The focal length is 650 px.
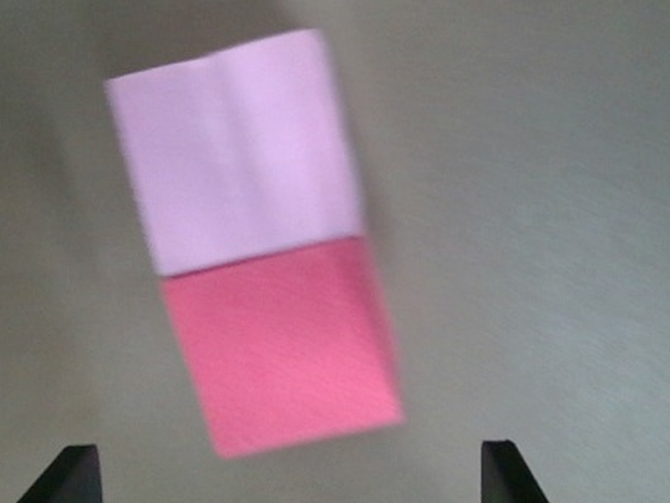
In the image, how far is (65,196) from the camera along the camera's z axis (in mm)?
250

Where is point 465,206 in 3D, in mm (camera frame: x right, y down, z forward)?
(49, -17, 242)

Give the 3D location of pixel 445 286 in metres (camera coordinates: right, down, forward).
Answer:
(0.042, 0.013, 0.249)

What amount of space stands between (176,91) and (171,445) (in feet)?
0.51

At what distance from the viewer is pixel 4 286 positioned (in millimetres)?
259

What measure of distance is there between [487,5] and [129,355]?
19.2 cm

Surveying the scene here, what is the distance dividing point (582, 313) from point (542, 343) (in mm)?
19

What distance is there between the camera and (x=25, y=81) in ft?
0.79

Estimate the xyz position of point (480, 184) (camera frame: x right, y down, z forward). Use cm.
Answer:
(5.4, -2.5, 24.0)

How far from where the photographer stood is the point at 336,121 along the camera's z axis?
0.598 feet

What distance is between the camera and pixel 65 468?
0.14m

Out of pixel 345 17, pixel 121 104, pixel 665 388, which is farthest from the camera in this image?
pixel 665 388

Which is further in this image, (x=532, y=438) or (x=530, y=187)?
(x=532, y=438)

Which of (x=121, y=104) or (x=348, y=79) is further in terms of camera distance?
(x=348, y=79)

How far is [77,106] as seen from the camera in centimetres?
24.2

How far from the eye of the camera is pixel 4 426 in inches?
10.75

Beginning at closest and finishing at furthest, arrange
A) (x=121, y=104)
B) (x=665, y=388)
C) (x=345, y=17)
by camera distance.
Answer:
(x=121, y=104) → (x=345, y=17) → (x=665, y=388)

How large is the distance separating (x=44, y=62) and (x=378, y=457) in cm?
20.2

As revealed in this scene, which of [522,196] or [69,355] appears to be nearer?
[522,196]

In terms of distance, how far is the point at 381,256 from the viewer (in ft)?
0.81

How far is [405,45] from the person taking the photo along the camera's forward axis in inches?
9.08

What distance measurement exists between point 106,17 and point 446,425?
205 mm
